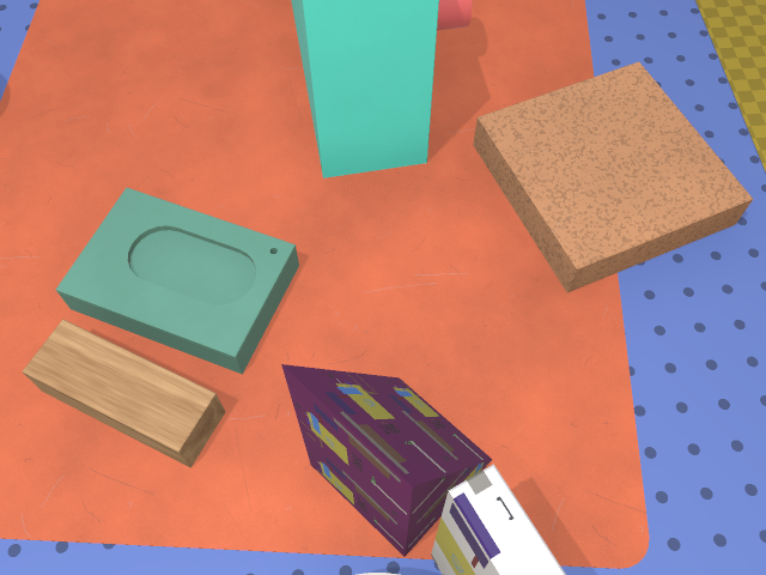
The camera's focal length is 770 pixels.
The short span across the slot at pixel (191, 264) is 1.4 inches.
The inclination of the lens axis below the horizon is 61°.
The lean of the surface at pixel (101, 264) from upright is 90°.
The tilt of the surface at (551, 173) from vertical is 90°.
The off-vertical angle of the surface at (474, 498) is 90°.
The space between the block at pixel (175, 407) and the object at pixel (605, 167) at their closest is 7.6 inches.
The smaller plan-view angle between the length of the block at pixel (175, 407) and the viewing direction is 64°.
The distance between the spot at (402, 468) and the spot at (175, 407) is 5.8 inches.
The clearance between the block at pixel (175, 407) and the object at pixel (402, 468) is 2.0 inches.
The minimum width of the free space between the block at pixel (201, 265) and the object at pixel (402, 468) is 2.4 inches.
